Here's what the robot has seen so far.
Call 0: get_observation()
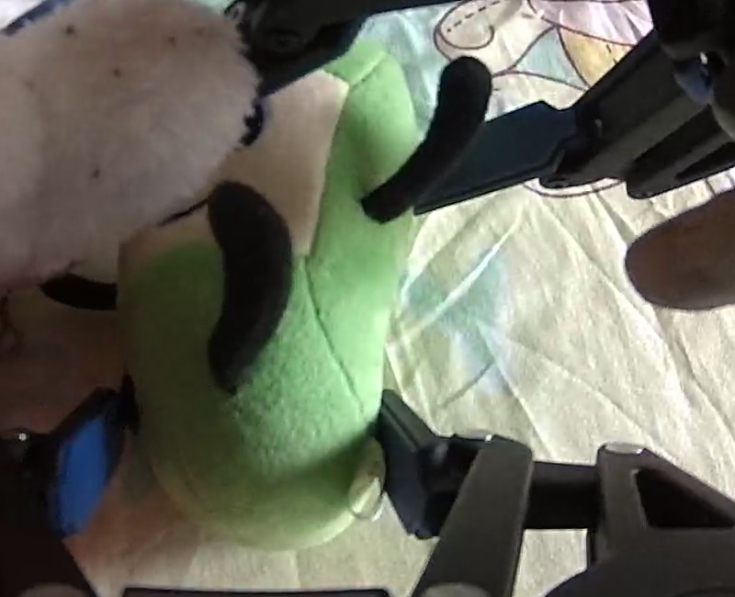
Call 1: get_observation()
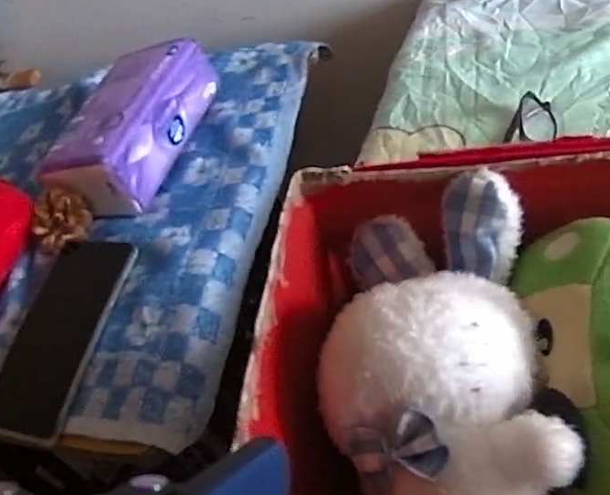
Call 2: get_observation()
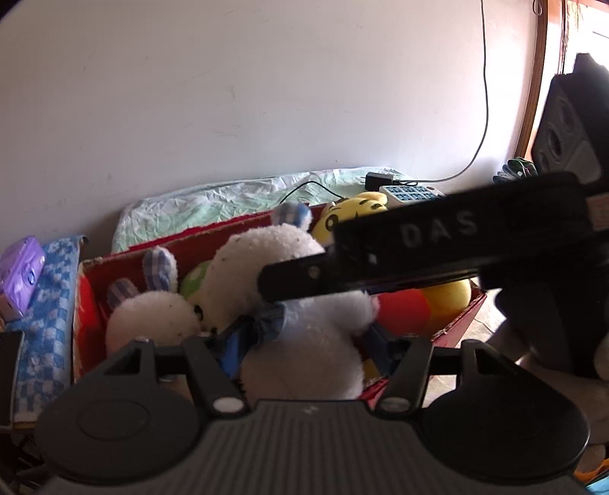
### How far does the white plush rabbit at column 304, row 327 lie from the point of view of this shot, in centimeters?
The white plush rabbit at column 304, row 327 sits about 12.8 cm away.

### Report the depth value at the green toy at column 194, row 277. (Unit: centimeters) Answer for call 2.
Depth: 22.9 cm.

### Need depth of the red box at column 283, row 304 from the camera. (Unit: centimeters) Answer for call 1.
Estimated at 25.4 cm.

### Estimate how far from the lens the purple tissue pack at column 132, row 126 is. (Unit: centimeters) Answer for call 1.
Roughly 53.2 cm from the viewpoint.

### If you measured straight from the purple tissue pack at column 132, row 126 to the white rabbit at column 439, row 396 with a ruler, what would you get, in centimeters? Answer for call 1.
Best guess: 39.8 cm.

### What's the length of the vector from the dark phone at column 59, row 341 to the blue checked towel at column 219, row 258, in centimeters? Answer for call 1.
Best guess: 13.3 cm.

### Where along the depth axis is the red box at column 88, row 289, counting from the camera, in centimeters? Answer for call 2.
18.4 cm or so.

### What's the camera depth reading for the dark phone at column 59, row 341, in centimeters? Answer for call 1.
Around 47.3 cm.

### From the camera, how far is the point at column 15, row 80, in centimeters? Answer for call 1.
83.9 cm.

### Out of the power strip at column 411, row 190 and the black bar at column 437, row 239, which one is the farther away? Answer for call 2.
The power strip, I'd say.

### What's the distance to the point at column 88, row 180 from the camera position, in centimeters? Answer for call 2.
About 47.0 cm from the camera.

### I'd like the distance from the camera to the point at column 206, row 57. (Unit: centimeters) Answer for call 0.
The depth is 9.4 cm.

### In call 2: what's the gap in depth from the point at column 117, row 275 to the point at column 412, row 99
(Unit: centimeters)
Approximately 54.8 cm.

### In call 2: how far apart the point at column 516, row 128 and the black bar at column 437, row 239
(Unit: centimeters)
Best guess: 154.4 cm.

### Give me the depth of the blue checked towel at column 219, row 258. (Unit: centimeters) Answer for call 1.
Roughly 48.8 cm from the viewpoint.

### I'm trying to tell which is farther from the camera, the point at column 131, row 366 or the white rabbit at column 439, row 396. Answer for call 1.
The point at column 131, row 366.

